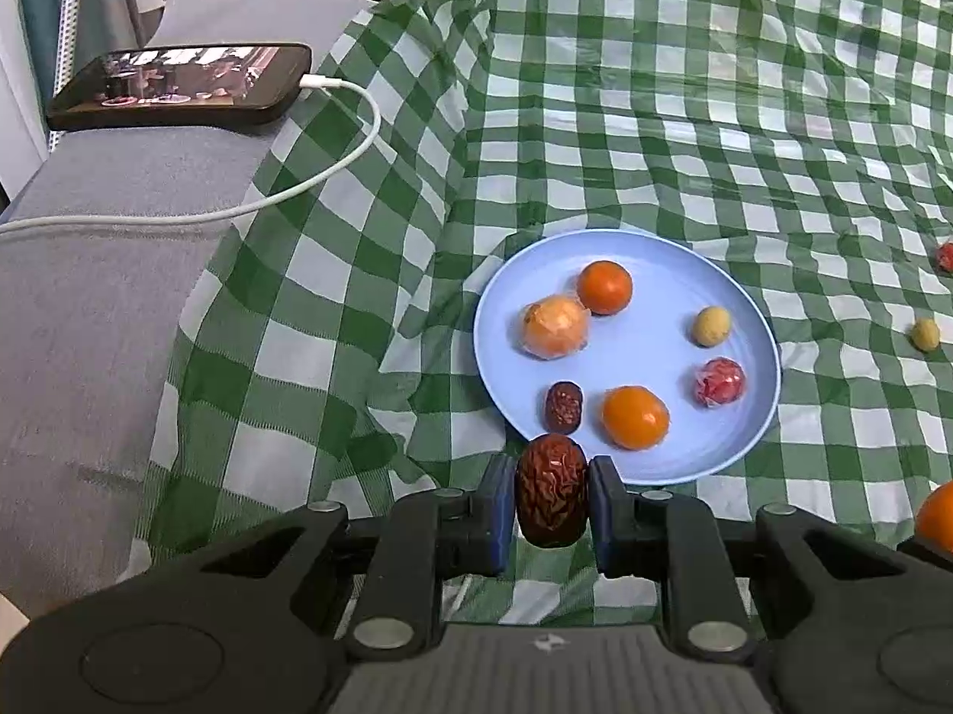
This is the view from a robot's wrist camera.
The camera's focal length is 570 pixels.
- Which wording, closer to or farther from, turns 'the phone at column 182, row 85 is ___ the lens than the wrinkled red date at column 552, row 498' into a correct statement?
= farther from
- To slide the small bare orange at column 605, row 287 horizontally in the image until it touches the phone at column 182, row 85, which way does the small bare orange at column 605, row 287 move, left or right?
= left
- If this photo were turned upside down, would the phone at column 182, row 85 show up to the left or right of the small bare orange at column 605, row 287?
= right
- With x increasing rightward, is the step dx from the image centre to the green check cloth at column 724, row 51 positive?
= yes
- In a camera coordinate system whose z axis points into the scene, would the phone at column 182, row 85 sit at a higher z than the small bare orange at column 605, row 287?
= no
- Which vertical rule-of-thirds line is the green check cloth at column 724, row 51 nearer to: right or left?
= right
